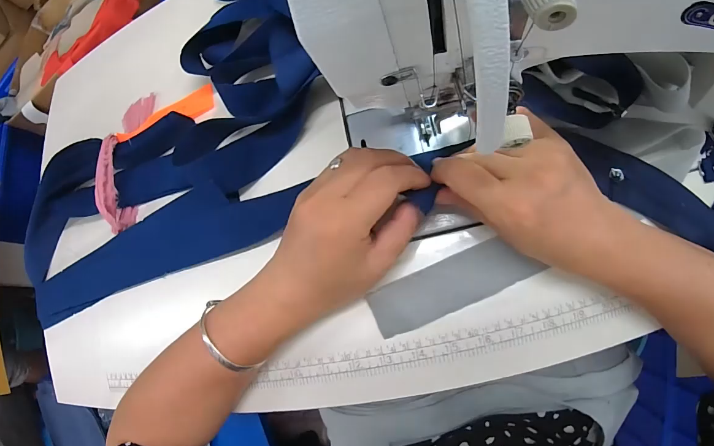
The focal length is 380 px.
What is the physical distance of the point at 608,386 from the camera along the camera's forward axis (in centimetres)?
33.3

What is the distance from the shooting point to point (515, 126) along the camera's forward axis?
0.155 metres

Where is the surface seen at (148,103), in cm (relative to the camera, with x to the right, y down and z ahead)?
(-24.7, -14.1, 37.8)

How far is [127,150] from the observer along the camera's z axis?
0.333 m

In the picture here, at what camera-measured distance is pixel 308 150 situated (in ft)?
1.050

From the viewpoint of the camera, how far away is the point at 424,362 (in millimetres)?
270

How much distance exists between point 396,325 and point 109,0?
2.935ft

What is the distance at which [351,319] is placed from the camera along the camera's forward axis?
11.30 inches

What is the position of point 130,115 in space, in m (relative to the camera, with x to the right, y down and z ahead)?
(-0.281, -0.133, 0.389)

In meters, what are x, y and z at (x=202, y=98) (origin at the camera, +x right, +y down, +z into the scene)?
(-0.165, -0.132, 0.361)

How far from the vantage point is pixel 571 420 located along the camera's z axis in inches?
14.21

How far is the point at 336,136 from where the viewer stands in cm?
31.6

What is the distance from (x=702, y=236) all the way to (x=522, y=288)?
0.162 m

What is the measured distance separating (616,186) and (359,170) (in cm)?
20.6

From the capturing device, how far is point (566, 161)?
19.9 cm
